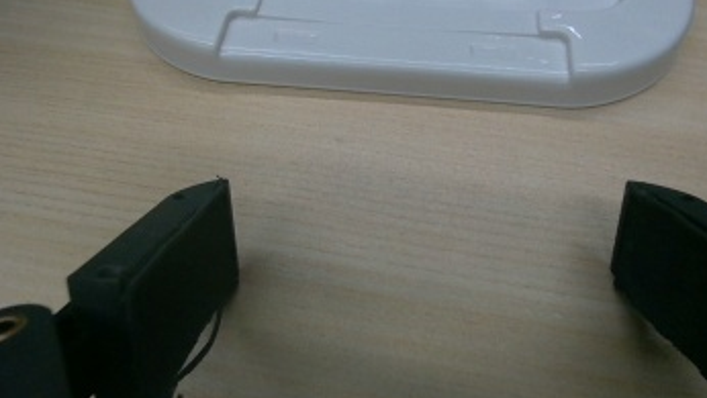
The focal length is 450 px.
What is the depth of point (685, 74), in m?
0.13
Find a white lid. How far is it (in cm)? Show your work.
Pixel: (411, 19)
Opposite edges: (139, 17), (691, 17)
Span in the image = 691 - 139 = 552 px
True span ≈ 15.4 cm
Distance = focal length × true span / span in the image = 450 × 15.4 / 552 = 12.6 cm
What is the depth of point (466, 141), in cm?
12.0
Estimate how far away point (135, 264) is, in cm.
5.6
